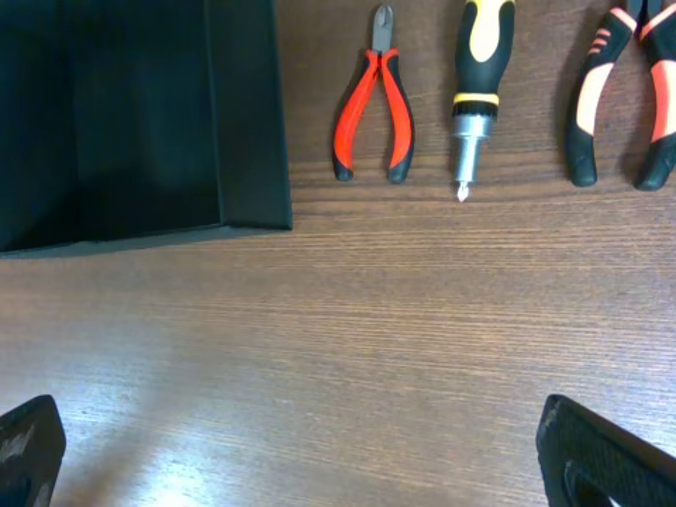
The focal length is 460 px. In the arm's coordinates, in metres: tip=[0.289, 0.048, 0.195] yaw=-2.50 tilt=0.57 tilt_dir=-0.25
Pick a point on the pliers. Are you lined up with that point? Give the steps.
Pliers: pixel (662, 34)
Going straight down, the gripper lands at: (429, 309)
Offset right in the image ≈ 0.116 m
Offset up in the image ≈ 0.145 m
Image right, in the arm's axes = (cos(yaw), sin(yaw)) = (cos(-2.50), sin(-2.50)) = (-0.801, -0.598)
Image up, in the arm's axes = (-sin(yaw), cos(yaw)) = (0.598, -0.801)
Move = offset right × image right + offset up × image up = 0.116 × (-0.801, -0.598) + 0.145 × (0.598, -0.801) = (-0.006, -0.186) m
Goal = tip + move = (0.289, 0.048) + (-0.006, -0.186) = (0.283, -0.138) m
Length of the move = √((-0.006)² + (-0.186)²) = 0.186 m
Lined up (within 0.02 m)? 0.186 ≥ 0.02, so no
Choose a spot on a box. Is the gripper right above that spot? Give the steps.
Box: pixel (138, 159)
Going straight down, the gripper lands at: (429, 309)
Offset right in the image ≈ -0.230 m
Offset up in the image ≈ 0.111 m
Image right, in the arm's axes = (cos(yaw), sin(yaw)) = (cos(-2.50), sin(-2.50)) = (-0.801, -0.598)
Image up, in the arm's axes = (-sin(yaw), cos(yaw)) = (0.598, -0.801)
Move = offset right × image right + offset up × image up = -0.230 × (-0.801, -0.598) + 0.111 × (0.598, -0.801) = (0.251, 0.049) m
Goal = tip + move = (0.289, 0.048) + (0.251, 0.049) = (0.540, 0.097) m
Length of the move = √(0.251² + 0.049²) = 0.256 m
Lined up (within 0.02 m)? 0.256 ≥ 0.02, so no
